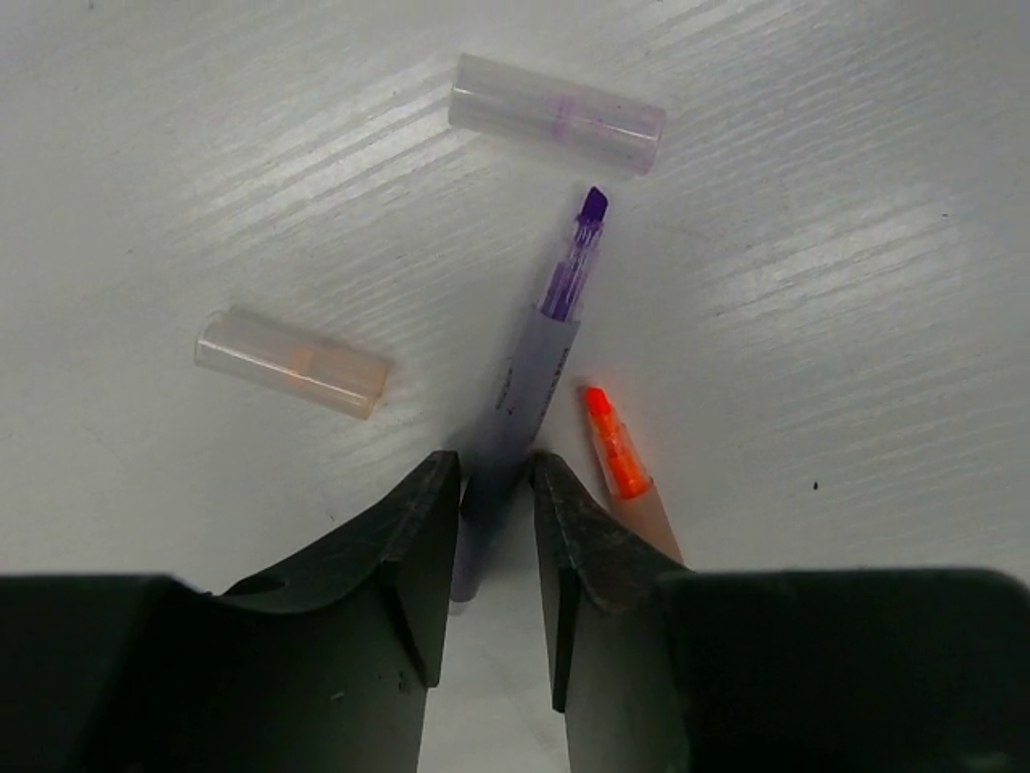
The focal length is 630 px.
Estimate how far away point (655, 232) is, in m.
0.128
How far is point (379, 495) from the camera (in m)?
0.156
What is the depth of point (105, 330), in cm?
14.2
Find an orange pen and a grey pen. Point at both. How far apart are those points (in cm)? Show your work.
Orange pen: pixel (638, 508), depth ≈ 14.7 cm
Grey pen: pixel (509, 430), depth ≈ 14.3 cm
Difference across the image ≈ 3.5 cm
Depth difference = 14.7 - 14.3 = 0.4 cm
Straight-line distance = √(difference across the image² + depth difference²) = √(3.5² + 0.4²) = 3.5 cm
